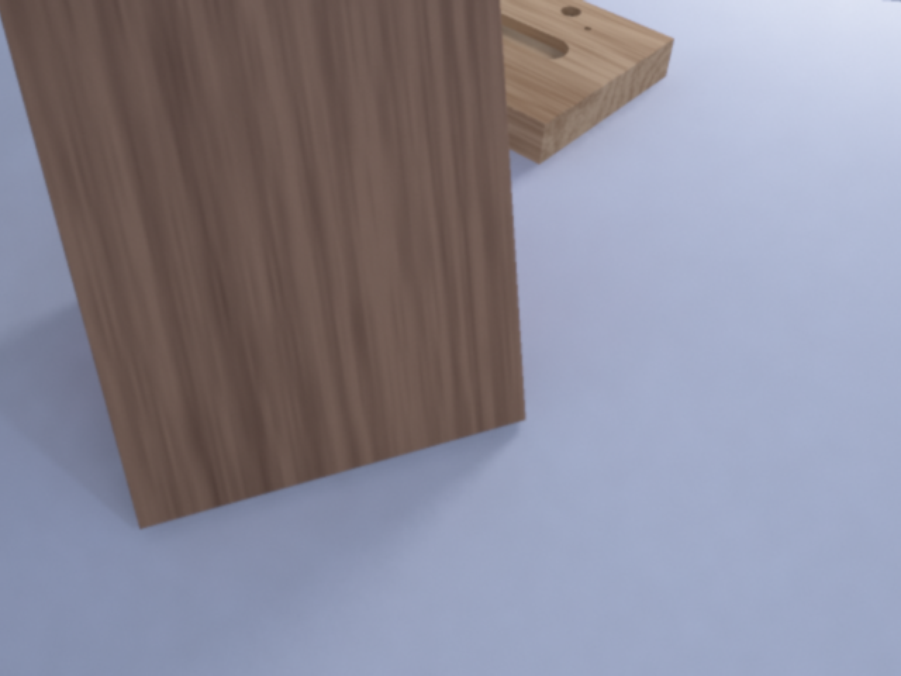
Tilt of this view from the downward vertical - 45°
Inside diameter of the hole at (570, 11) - 1.2 centimetres
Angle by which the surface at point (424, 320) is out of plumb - 20°
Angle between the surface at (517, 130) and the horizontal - 90°
